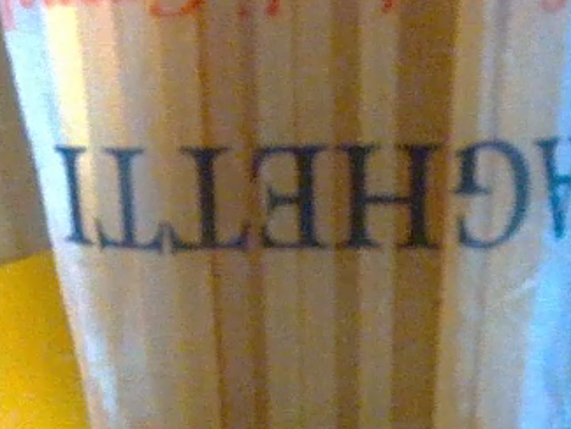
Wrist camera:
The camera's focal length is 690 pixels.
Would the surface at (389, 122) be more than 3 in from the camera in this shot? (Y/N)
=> N.
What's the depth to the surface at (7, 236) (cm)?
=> 12.4
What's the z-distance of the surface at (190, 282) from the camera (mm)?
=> 51
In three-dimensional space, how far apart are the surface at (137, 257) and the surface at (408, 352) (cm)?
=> 2.1
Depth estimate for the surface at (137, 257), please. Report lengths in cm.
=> 5.1
